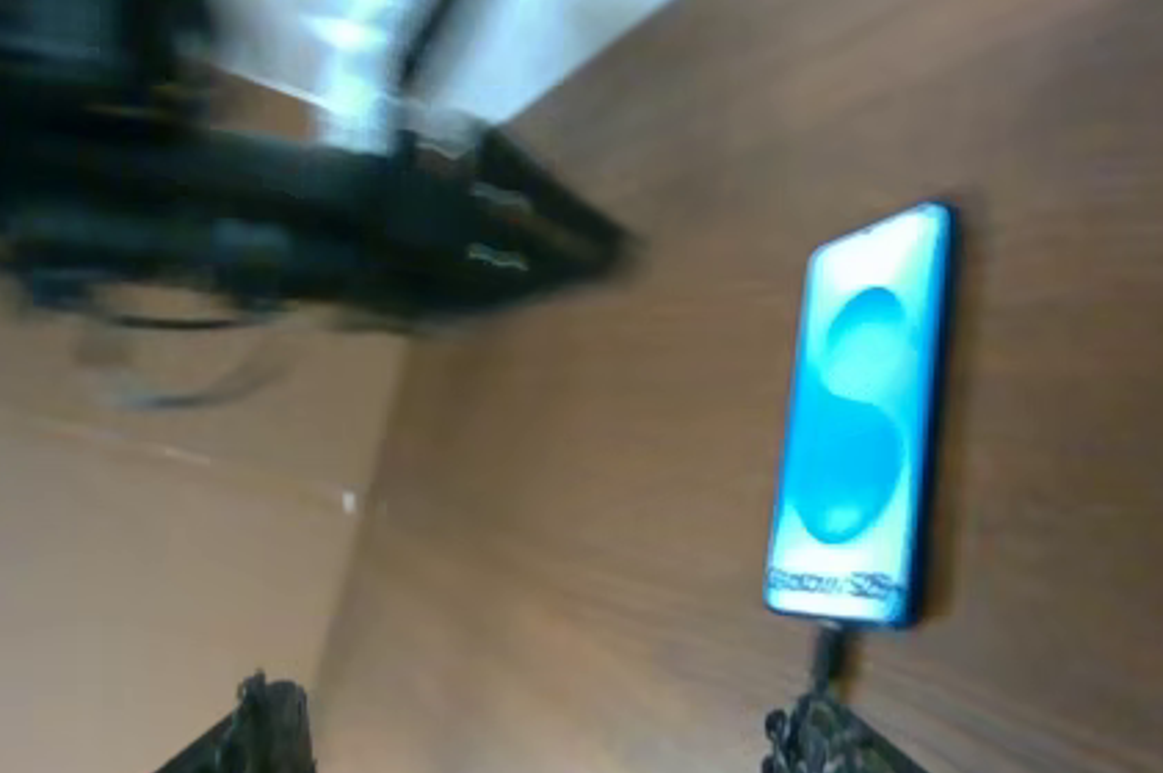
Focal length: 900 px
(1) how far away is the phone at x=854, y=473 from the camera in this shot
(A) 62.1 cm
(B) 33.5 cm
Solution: (B) 33.5 cm
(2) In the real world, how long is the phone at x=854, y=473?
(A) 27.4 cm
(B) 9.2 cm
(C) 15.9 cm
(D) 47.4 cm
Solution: (C) 15.9 cm
